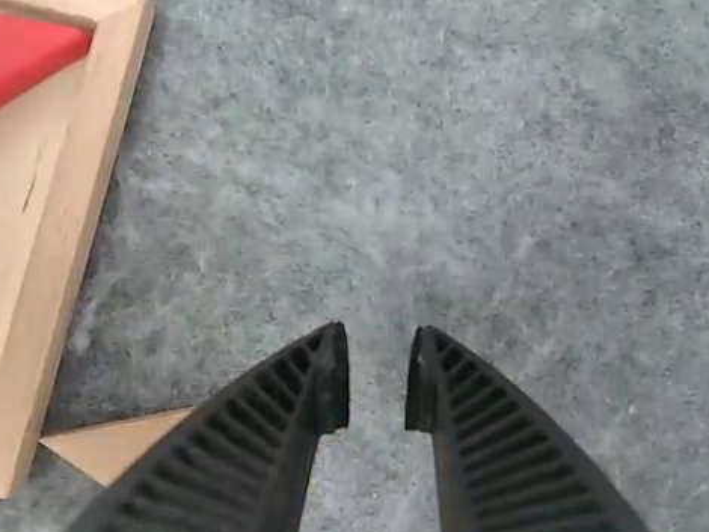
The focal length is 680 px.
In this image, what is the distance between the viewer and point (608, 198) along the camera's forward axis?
18.4 cm

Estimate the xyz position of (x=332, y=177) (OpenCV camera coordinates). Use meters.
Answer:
(-0.006, -0.023, 0.179)

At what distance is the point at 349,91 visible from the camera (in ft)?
0.595

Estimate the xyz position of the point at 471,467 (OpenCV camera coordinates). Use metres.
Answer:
(0.016, 0.028, 0.094)

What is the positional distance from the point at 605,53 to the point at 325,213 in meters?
0.092

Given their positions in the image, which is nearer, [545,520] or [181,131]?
[545,520]

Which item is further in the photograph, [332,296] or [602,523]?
[332,296]

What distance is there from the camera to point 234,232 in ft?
0.575

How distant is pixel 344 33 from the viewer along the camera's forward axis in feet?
0.599

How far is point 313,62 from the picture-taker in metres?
0.181

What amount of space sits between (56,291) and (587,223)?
0.444 feet

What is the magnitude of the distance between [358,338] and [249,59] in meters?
0.079

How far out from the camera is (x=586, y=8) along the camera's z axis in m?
0.188

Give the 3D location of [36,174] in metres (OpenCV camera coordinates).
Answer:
(-0.078, -0.023, 0.172)

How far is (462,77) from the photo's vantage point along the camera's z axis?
0.604ft

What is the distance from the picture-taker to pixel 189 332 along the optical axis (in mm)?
173

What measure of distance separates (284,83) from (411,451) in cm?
10.1

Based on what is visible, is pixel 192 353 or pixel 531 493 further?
pixel 192 353

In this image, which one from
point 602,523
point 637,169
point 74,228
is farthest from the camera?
point 637,169

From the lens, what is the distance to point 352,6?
183mm

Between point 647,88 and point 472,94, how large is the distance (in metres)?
0.051

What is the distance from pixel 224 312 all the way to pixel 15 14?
0.293 feet

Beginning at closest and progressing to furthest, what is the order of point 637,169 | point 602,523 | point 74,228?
point 602,523 → point 74,228 → point 637,169
